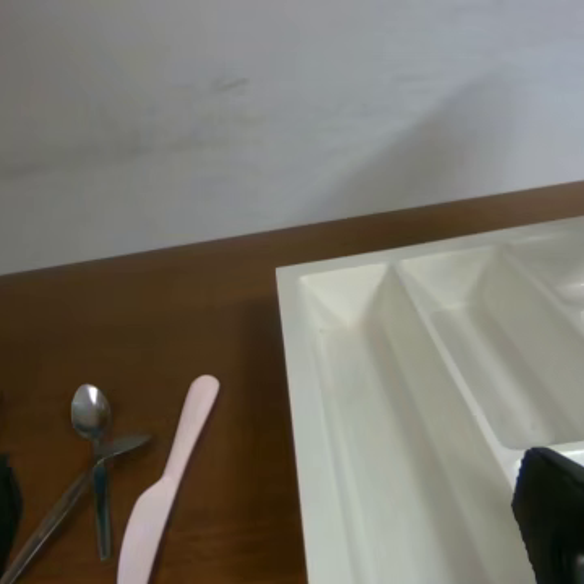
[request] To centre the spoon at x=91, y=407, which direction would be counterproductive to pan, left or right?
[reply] right
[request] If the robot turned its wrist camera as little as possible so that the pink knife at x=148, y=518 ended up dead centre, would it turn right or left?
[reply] left
